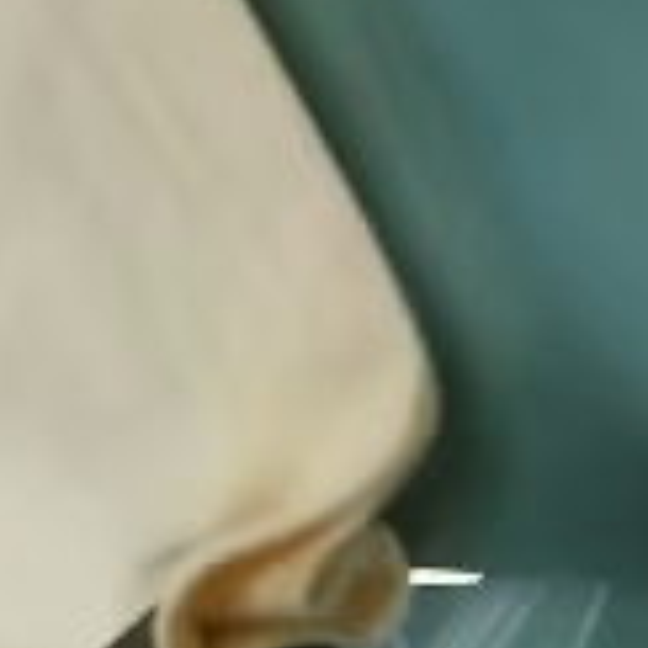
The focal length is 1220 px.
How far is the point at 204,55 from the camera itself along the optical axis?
13.4 cm

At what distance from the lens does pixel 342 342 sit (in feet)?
0.474

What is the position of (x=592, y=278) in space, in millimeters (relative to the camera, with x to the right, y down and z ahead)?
(27, -4, 125)

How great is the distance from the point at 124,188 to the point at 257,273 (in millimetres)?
20

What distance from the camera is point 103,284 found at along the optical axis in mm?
160

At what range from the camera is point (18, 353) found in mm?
174

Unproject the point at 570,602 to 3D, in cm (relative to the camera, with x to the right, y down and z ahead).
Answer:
(3.0, 3.4, 15.1)

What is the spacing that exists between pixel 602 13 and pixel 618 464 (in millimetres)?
51

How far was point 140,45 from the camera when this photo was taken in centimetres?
13.7

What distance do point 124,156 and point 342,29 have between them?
36 mm

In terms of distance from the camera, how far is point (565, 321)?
0.426 feet

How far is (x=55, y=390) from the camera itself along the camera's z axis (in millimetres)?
174

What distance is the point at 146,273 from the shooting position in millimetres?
156

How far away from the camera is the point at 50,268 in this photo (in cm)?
16.3

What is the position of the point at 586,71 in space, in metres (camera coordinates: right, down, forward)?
(0.023, -0.023, 0.114)

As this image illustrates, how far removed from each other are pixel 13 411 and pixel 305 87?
7.8cm

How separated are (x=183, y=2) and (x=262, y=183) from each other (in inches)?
0.85
